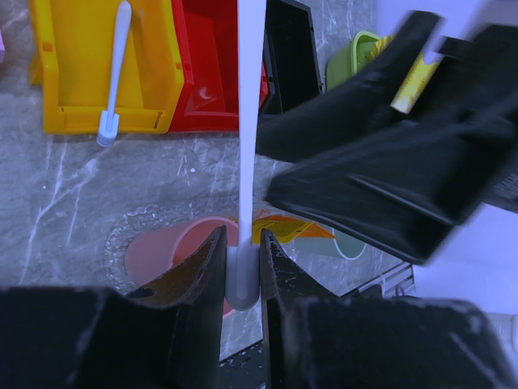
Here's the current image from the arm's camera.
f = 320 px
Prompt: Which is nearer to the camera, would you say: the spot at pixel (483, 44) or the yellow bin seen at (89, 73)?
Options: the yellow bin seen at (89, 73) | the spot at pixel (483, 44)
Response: the spot at pixel (483, 44)

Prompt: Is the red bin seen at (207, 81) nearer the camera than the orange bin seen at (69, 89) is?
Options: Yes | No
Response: No

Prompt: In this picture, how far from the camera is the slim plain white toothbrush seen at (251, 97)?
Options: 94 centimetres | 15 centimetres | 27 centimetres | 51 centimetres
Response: 15 centimetres

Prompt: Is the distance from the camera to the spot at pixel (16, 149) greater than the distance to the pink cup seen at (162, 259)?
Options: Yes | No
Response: Yes

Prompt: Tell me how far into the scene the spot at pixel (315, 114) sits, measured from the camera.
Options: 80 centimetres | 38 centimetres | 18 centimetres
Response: 18 centimetres

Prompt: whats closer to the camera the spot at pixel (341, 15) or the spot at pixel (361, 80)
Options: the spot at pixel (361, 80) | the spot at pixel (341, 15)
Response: the spot at pixel (361, 80)

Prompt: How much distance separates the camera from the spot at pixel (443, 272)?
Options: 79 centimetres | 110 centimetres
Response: 79 centimetres

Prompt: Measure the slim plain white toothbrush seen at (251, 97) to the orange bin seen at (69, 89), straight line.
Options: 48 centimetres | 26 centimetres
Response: 26 centimetres

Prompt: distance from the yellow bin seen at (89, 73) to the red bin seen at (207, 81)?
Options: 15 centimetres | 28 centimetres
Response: 15 centimetres

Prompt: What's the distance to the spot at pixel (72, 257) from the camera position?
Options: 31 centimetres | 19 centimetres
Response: 31 centimetres

